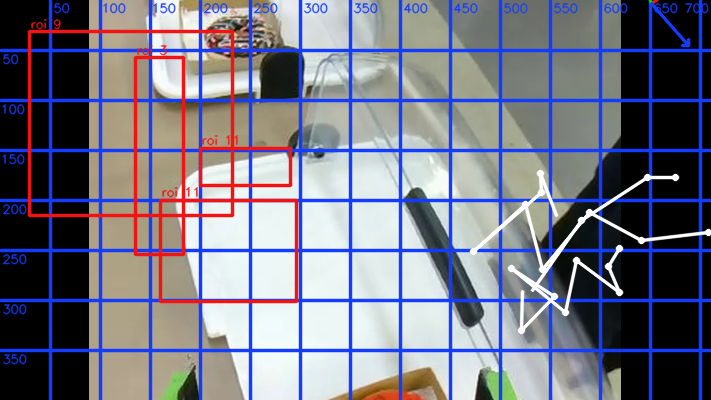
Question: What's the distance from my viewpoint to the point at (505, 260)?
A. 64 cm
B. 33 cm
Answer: B

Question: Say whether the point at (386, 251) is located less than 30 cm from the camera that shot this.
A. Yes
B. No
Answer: B

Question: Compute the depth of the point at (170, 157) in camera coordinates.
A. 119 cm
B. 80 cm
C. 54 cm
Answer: C

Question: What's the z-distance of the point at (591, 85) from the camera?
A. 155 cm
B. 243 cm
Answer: B

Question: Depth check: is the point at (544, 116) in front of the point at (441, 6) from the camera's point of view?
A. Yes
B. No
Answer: A

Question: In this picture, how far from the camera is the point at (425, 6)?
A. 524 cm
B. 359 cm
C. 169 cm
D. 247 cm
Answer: D

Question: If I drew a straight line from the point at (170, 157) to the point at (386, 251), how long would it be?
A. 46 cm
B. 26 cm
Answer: B

